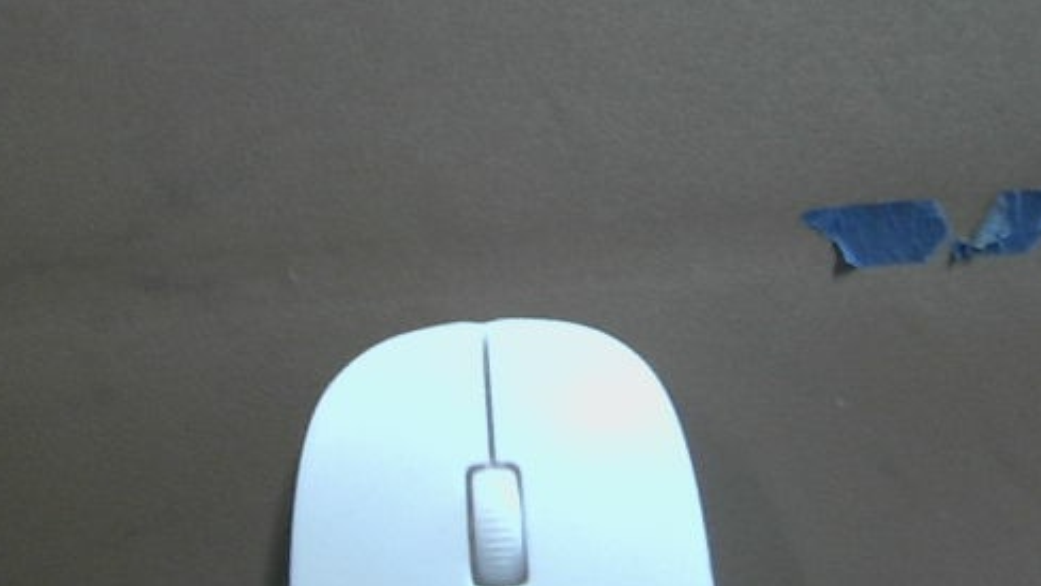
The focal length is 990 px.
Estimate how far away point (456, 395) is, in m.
0.14
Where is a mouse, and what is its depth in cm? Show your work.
Pixel: (501, 538)
Edge pixels: (292, 506), (699, 506)
Span in pixels = 699 - 292 = 407 px
True span ≈ 5.4 cm
Distance from the camera = focal length × true span / span in pixels = 990 × 5.4 / 407 = 13.1 cm
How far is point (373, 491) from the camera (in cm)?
13.2
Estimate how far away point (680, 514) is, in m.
0.13
